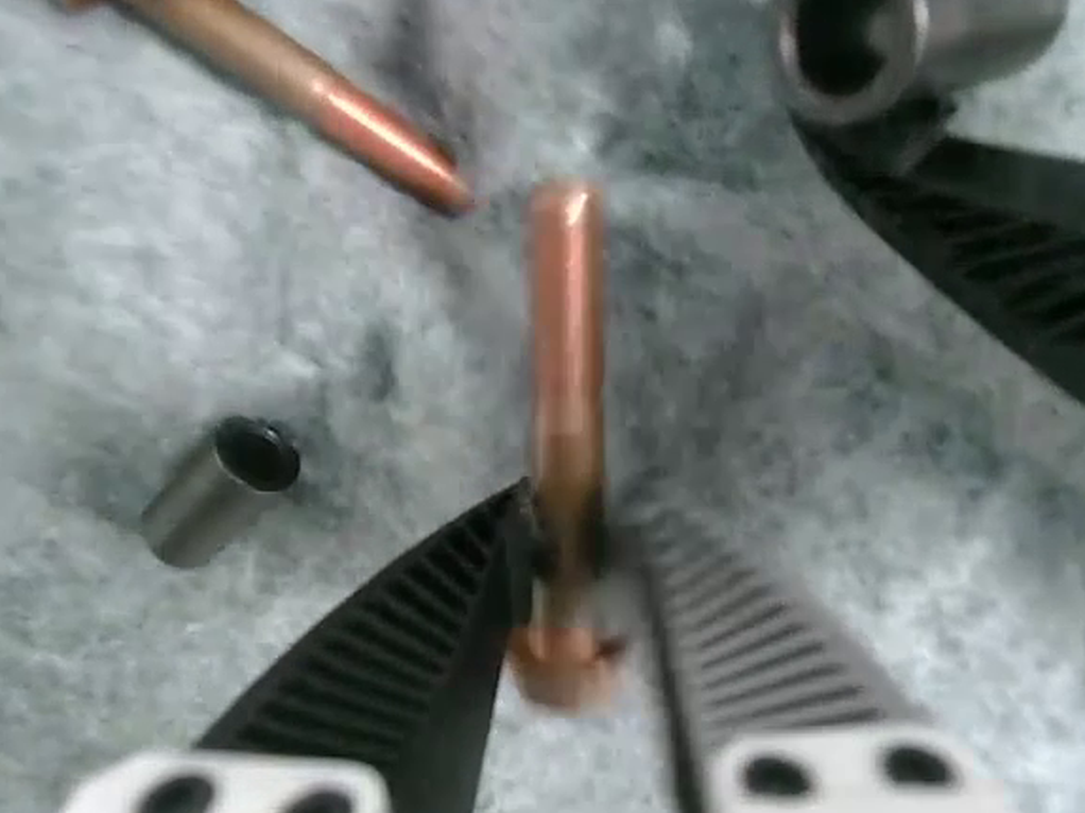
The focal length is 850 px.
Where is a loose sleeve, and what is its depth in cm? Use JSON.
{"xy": [218, 488], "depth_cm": 17.2}
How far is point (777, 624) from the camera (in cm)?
9.4
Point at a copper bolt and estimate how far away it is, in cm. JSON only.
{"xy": [566, 350], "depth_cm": 12.5}
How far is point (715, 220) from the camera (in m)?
0.160
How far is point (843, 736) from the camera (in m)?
0.076
